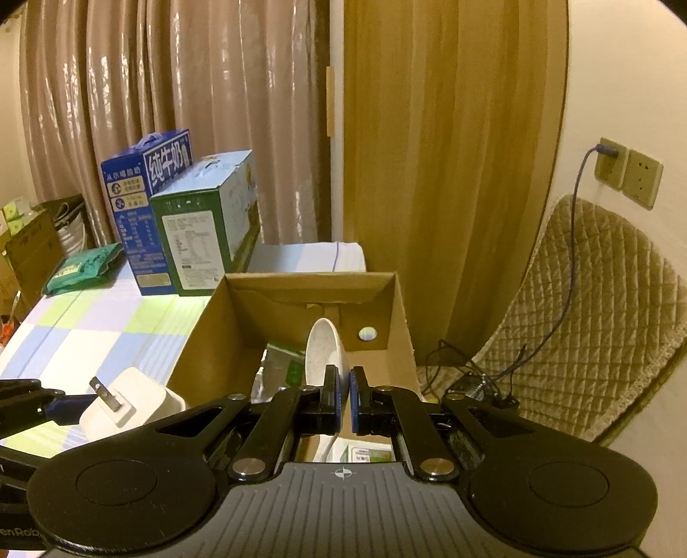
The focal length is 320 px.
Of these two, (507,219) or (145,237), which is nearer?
(145,237)

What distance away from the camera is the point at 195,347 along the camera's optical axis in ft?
0.963

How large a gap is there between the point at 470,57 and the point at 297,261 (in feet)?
1.802

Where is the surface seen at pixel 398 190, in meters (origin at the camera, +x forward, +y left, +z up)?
(0.629, -0.115, 0.219)

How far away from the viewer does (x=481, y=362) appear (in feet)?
2.653

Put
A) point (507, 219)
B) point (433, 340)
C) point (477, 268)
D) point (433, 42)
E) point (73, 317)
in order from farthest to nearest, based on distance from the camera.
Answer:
point (433, 340), point (477, 268), point (507, 219), point (73, 317), point (433, 42)

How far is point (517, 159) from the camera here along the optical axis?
59.1 cm

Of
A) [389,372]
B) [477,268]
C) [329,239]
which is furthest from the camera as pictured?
[329,239]

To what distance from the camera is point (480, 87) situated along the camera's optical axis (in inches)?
19.53

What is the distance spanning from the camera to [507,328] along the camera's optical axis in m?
0.726

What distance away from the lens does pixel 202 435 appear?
6.5 cm

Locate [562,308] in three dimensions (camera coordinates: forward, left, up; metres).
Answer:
(0.543, -0.446, -0.024)

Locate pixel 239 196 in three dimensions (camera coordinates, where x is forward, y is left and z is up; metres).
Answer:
(0.543, 0.187, 0.182)

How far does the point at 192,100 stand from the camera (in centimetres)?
112.1

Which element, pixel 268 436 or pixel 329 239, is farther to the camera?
pixel 329 239

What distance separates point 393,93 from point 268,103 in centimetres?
90.8

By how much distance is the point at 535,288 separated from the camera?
62.7cm

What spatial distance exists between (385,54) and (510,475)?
0.631 metres

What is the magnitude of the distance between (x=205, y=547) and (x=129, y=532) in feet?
0.045

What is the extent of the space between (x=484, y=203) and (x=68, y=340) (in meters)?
0.916

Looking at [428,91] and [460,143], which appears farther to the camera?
[460,143]

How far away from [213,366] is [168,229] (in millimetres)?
268

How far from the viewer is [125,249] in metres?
0.484
